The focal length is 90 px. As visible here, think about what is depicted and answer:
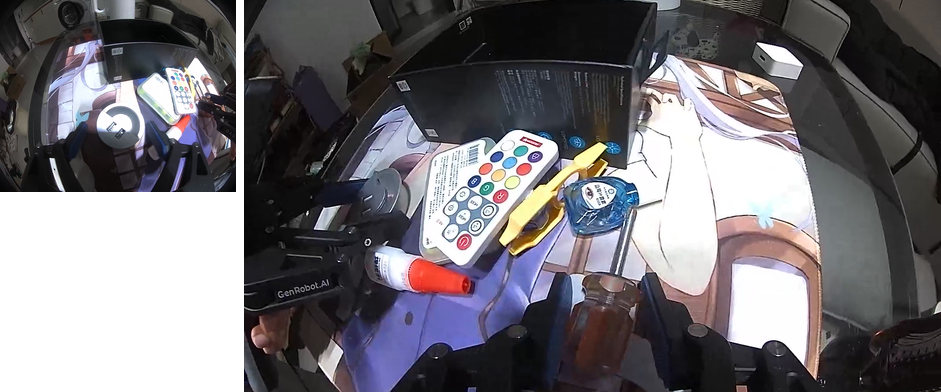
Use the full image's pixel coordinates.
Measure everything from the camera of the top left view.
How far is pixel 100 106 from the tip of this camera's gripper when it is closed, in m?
0.034

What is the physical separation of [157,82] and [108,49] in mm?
88

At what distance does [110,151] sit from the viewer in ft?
0.349

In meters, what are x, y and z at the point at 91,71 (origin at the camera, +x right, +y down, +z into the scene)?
(-0.051, -0.051, 0.165)

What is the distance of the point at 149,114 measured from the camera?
0.128 meters

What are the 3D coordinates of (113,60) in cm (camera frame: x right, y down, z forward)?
(-0.5, -4.7, 10.5)

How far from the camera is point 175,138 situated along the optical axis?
9.0 centimetres

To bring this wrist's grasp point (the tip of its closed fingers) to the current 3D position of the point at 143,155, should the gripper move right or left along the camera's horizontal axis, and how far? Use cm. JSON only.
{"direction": "right", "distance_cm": 3.5}

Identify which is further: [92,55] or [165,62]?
[92,55]

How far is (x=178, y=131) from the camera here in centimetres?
9.4

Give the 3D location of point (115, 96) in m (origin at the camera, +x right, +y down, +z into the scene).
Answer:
(-0.003, -0.002, 0.141)

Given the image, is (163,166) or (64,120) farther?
(64,120)

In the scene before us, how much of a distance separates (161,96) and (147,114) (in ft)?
0.111

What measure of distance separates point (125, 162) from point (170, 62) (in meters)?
0.171

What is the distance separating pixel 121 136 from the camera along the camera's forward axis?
101 millimetres

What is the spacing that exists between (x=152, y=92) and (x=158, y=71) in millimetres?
53

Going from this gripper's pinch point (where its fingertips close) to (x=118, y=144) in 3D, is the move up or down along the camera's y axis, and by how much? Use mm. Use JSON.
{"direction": "down", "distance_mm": 20}

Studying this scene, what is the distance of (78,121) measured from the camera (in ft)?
0.406

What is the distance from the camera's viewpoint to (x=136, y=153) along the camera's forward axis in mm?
104

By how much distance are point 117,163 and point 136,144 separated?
0.124 feet

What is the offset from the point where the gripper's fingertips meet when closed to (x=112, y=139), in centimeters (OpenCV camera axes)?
(-0.5, 1.4, -3.1)

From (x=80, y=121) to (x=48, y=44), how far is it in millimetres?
1963

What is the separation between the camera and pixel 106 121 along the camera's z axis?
107 millimetres

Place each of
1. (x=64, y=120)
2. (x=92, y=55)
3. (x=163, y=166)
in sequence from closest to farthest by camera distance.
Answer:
1. (x=163, y=166)
2. (x=64, y=120)
3. (x=92, y=55)

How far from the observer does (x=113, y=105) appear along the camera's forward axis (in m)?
0.117

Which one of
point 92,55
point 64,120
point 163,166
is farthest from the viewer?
point 92,55
